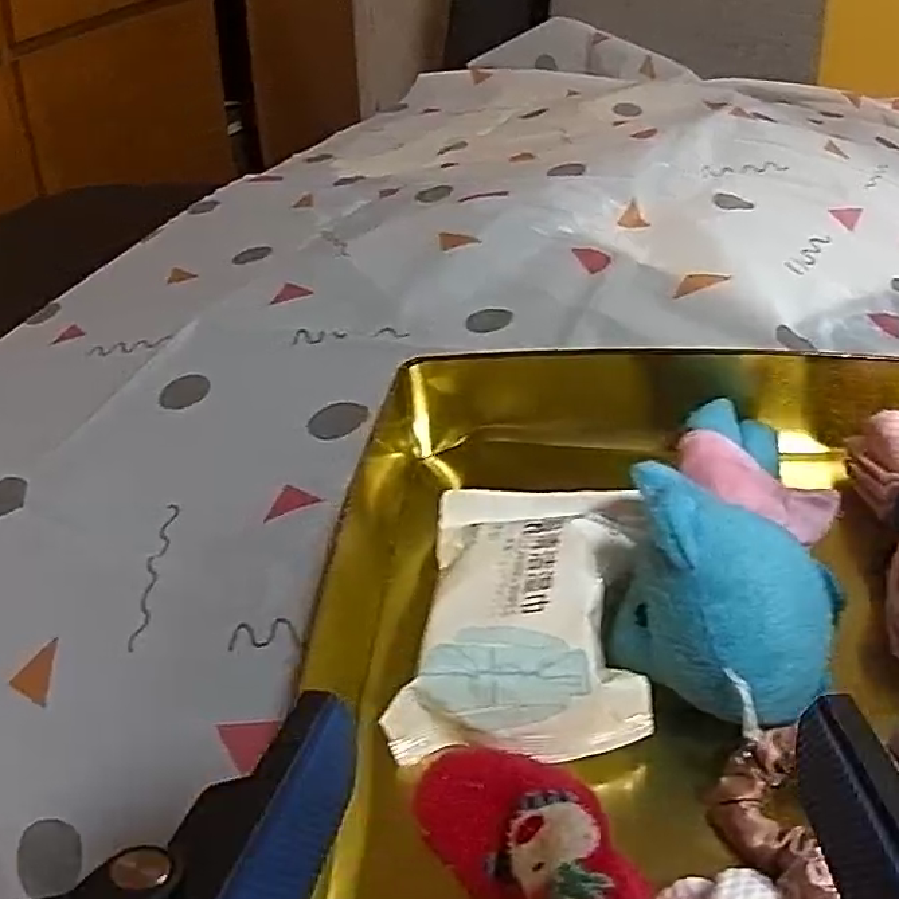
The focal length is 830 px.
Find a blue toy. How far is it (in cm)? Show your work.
Location: (724, 616)
Opposite edges: (674, 691), (761, 515)
Size in the image = √((761 - 674)² + (691 - 515)²) = 196 px
Real size ≈ 5.8 cm
Distance = focal length · real size / size in the image = 830 · 5.8 / 196 = 24.6 cm
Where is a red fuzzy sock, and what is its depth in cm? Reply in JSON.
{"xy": [515, 828], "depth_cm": 20.3}
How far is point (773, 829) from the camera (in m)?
0.221
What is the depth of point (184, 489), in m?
0.358
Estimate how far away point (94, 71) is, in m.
0.851
